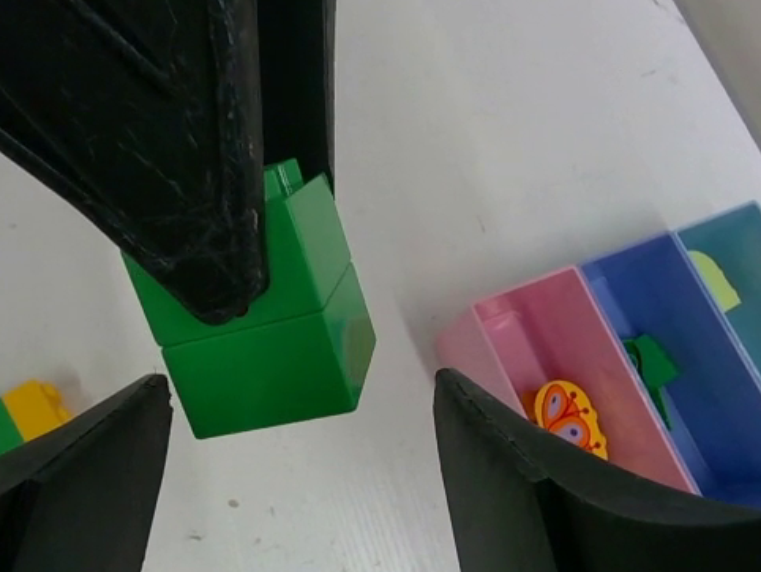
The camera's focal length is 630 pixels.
Seen from the wrist camera, if a straight sideways move brings the gripper against the orange butterfly brick at (570, 416), which side of the orange butterfly brick at (570, 416), right or left, gets touched? left
After spinning the image half a turn, is the dark green brick at (649, 357) on the right-hand side? no
